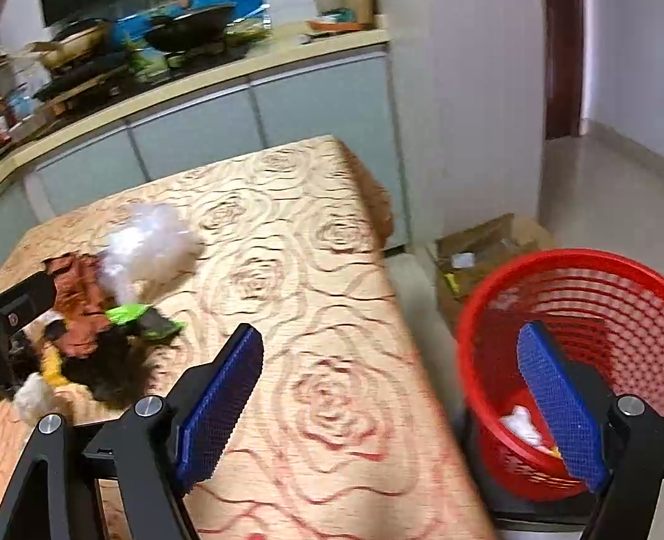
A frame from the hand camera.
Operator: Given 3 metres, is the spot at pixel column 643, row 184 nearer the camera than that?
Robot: yes
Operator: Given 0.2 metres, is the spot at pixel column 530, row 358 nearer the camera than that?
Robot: yes
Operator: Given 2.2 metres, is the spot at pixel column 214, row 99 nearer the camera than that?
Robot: yes
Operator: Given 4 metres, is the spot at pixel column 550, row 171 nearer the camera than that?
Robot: yes
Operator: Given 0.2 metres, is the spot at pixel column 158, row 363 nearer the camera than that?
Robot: no
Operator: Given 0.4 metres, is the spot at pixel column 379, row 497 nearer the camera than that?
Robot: yes
